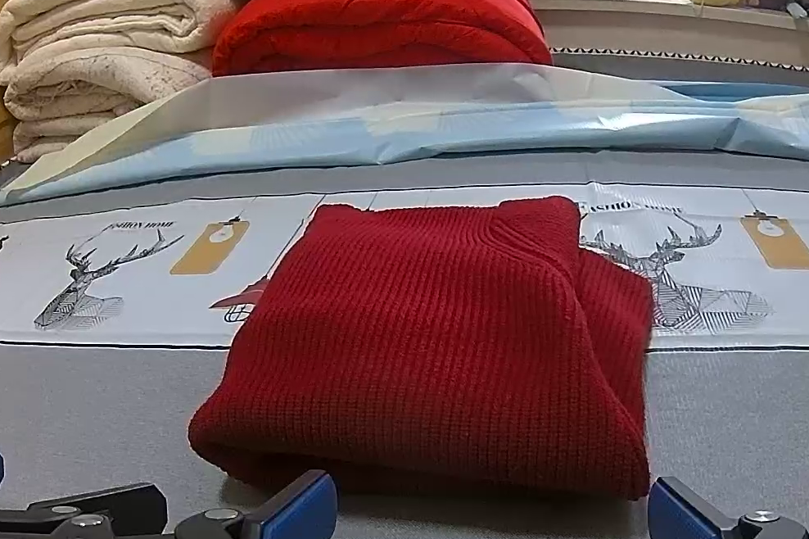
In the real world, how wide is the red knit sweater at (441, 341)? Reply in plain English. Answer: 27.3 cm
